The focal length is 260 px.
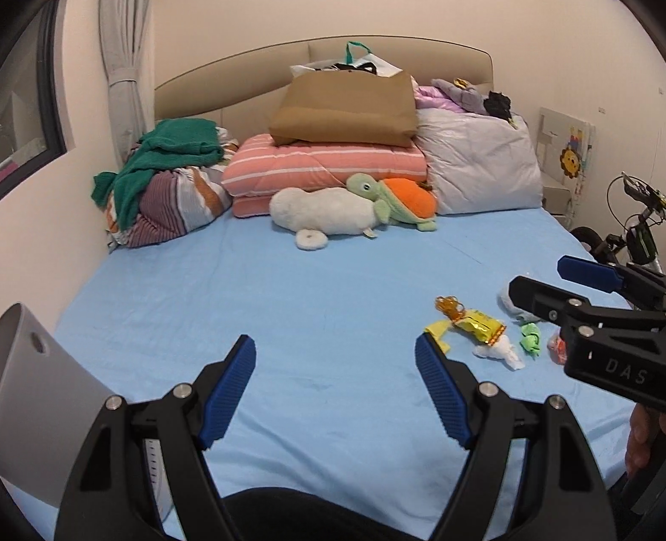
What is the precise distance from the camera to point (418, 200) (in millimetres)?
629

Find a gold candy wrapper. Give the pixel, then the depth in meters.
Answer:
(478,325), 0.368 meters

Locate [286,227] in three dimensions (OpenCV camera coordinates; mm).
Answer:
(-123, -114, 685)

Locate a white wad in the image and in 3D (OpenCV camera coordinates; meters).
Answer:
(499, 352), at (0.263, 0.130, 0.338)

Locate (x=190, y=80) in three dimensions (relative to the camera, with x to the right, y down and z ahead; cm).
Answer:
(-69.0, -92.0, 87.6)

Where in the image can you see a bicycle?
[635,233]

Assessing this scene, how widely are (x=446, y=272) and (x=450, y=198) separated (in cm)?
26.3

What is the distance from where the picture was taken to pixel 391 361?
0.379 meters

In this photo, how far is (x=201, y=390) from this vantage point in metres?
0.078

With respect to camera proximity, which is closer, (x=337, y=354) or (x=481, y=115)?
(x=337, y=354)

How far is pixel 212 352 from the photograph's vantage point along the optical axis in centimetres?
41.5

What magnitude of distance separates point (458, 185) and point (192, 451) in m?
0.766

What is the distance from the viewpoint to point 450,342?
0.390 metres

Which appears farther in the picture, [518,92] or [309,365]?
[518,92]

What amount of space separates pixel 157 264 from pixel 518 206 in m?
1.167

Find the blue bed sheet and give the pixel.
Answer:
[291,318]

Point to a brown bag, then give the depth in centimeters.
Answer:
[346,110], 64.0 centimeters

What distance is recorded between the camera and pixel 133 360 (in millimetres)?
400

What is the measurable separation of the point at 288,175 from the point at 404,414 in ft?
2.077

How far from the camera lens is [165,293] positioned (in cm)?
55.4

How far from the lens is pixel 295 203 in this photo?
64.2 cm

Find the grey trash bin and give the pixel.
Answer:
[31,403]

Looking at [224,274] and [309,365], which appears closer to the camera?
[309,365]
